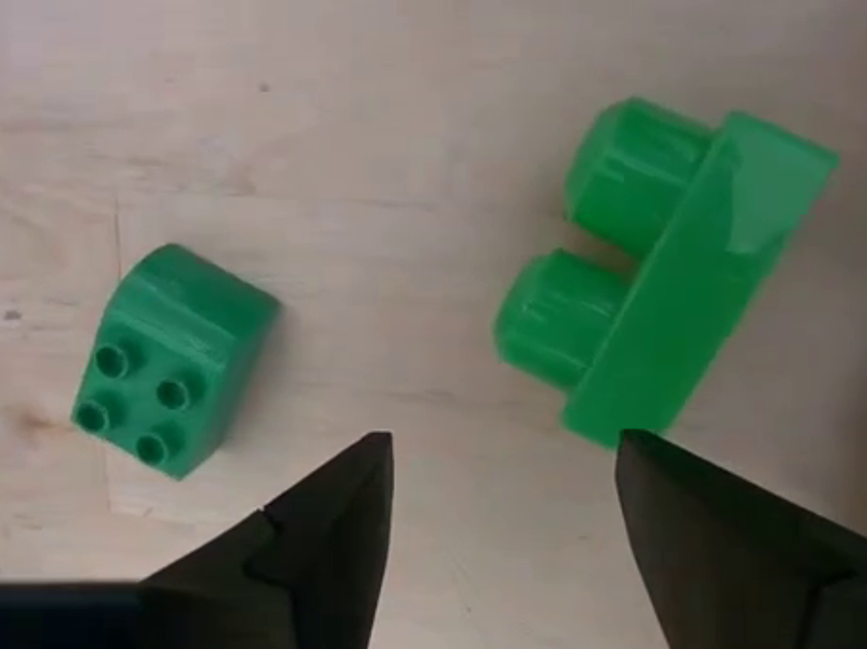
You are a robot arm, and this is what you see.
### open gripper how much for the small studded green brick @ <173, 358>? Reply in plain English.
I'd put it at 3.7cm.

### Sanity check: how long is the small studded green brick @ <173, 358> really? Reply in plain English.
close to 5.3cm

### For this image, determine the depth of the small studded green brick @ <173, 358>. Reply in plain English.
14.9cm or so.

